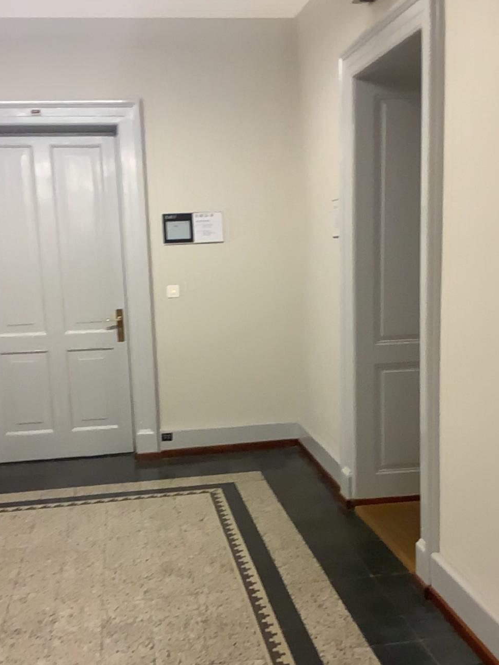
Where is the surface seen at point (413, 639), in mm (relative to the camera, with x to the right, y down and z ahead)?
(617, 1152, 3043)

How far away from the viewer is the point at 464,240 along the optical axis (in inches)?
121

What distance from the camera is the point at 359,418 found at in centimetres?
458

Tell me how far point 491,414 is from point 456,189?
85cm

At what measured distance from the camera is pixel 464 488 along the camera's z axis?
3.19 metres

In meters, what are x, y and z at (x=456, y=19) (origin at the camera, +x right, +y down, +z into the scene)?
(0.76, -1.16, 3.09)

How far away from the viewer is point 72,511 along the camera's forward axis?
15.3 feet

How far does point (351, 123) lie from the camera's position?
14.3 ft

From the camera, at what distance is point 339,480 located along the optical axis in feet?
15.4

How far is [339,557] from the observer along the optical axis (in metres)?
3.84

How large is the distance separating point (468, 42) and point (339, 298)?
1.87 meters

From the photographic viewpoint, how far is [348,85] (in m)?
4.32

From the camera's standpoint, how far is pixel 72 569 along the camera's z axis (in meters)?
3.80

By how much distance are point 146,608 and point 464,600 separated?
129 centimetres

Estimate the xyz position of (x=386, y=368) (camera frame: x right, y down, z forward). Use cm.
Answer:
(77, 20, 460)
